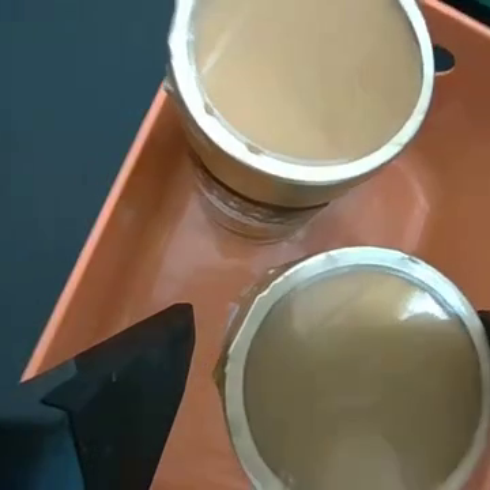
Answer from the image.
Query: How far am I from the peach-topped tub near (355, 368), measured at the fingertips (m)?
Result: 0.020
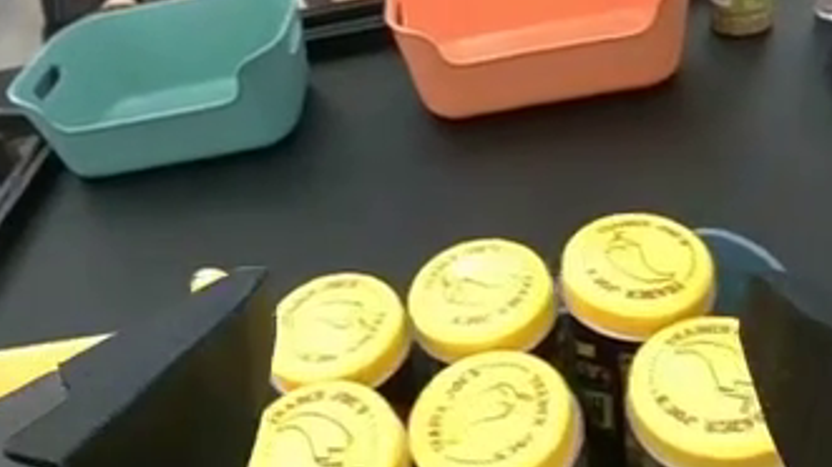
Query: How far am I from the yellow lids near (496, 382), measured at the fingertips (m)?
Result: 0.142
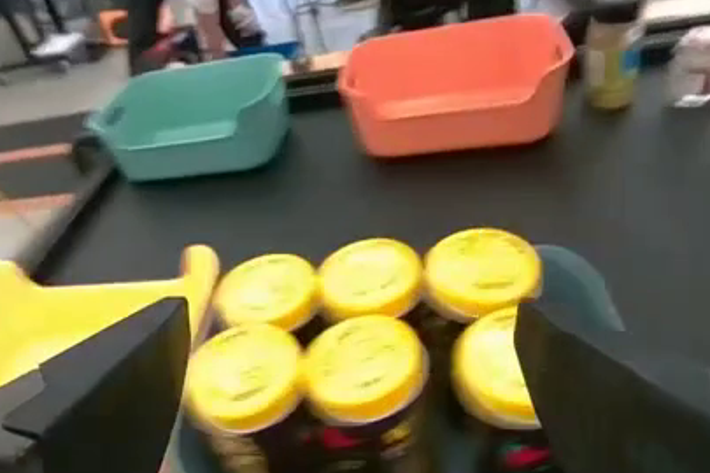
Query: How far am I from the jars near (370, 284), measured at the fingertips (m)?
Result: 0.161
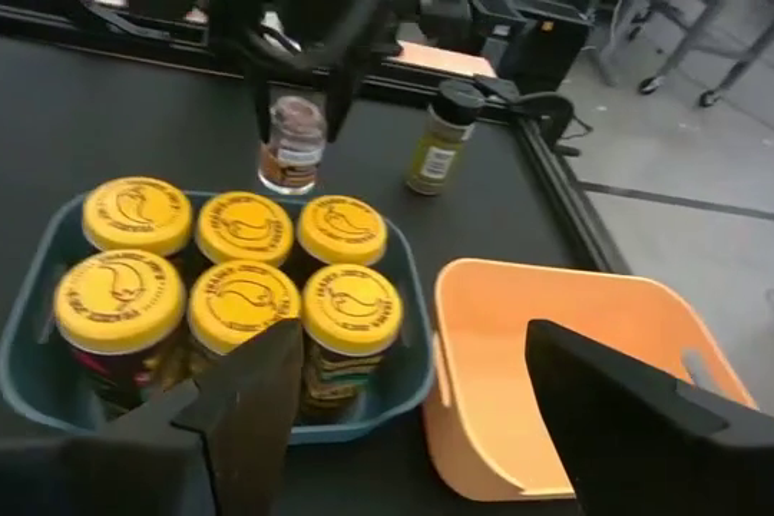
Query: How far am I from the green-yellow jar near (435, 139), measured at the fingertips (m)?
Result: 0.351
